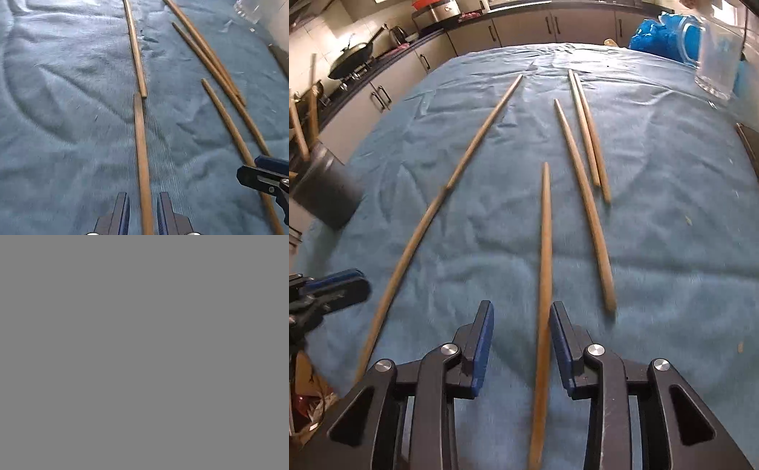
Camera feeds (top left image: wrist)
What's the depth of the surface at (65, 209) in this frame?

4.8 inches.

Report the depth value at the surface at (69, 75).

7.1 inches.

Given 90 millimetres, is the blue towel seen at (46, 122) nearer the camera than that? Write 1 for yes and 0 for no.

0

